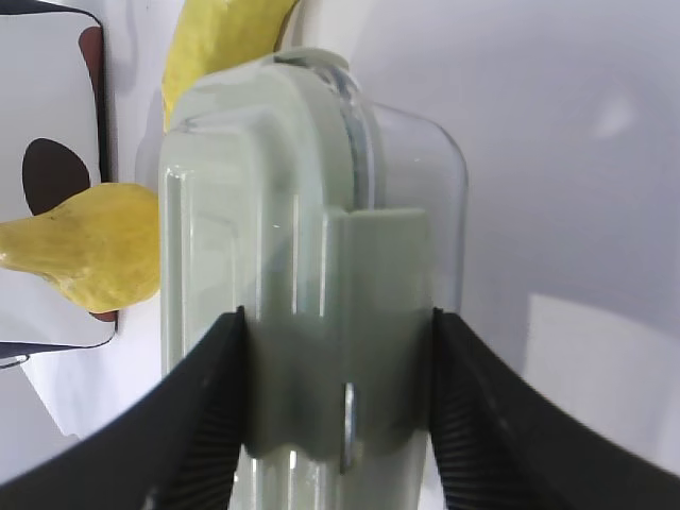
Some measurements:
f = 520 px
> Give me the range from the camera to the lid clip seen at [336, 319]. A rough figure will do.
10 centimeters
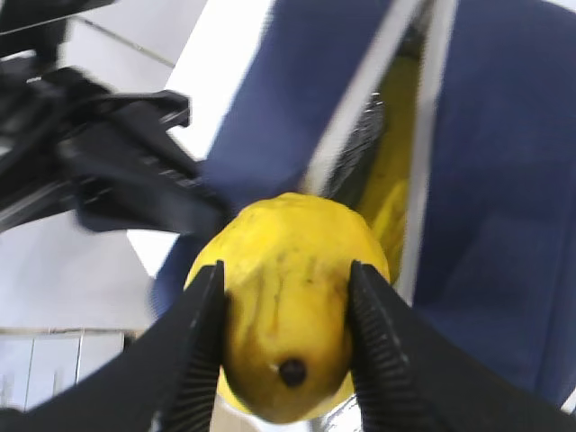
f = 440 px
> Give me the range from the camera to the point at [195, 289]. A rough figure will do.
10 centimeters
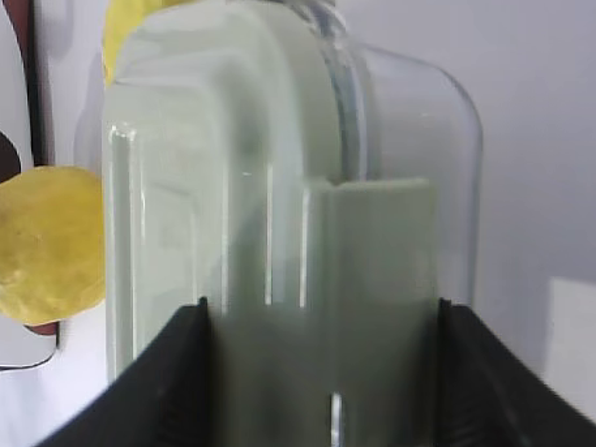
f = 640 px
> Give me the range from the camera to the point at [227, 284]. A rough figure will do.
11 centimeters
